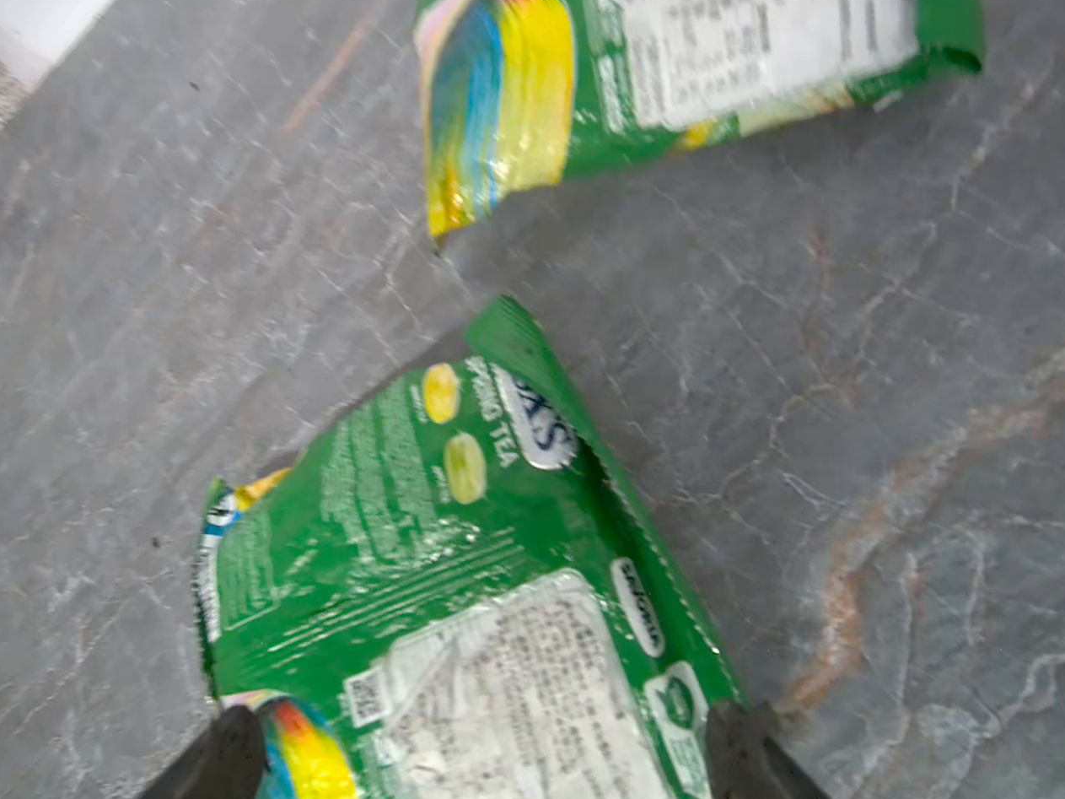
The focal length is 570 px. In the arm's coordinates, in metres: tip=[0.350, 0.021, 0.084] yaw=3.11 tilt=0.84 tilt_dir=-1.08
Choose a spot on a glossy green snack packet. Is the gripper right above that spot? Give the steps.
Glossy green snack packet: at (459, 634)
Going straight down, the gripper lands at: (570, 683)
Offset right in the image ≈ -0.029 m
Offset up in the image ≈ 0.009 m
Image right, in the arm's axes = (cos(yaw), sin(yaw)) = (cos(3.11), sin(3.11)) = (-1.000, 0.032)
Image up, in the arm's axes = (-sin(yaw), cos(yaw)) = (-0.032, -1.000)
Move = offset right · image right + offset up · image up = -0.029 · (-1.000, 0.032) + 0.009 · (-0.032, -1.000) = (0.029, -0.010) m
Target = tip + move = (0.350, 0.021) + (0.029, -0.010) = (0.379, 0.011) m
Distance to move = √(0.029² + (-0.010)²) = 0.031 m
Lined up (within 0.02 m)? 0.031 ≥ 0.02, so no
